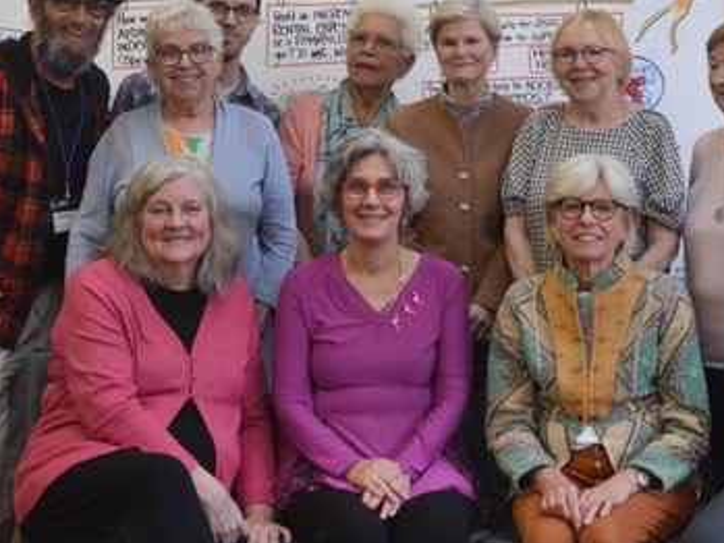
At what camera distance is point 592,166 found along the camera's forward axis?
2441 millimetres

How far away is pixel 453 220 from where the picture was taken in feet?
9.45

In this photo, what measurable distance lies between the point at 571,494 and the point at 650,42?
183 centimetres

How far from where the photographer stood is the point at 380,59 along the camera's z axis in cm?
298

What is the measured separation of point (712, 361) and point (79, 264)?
148 cm

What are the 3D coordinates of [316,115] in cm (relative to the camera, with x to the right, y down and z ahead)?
(-12, -41, 311)

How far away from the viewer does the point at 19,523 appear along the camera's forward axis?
256 centimetres

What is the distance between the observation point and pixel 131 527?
2346 mm

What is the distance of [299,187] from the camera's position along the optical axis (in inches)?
122

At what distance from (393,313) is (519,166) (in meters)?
0.50

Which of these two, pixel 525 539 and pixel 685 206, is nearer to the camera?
pixel 525 539

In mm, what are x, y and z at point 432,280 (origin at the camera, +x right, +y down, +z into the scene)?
(156, 21, 2624)

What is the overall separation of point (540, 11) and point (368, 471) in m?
1.83

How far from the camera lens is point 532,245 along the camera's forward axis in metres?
2.78

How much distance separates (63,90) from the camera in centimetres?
301

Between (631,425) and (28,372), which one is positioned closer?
(631,425)

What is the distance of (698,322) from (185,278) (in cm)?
119

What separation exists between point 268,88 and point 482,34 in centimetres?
112

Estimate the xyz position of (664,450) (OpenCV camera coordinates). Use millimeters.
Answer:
(614, 365, 2391)

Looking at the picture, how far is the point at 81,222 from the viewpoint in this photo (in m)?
2.83

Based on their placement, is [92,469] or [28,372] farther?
[28,372]
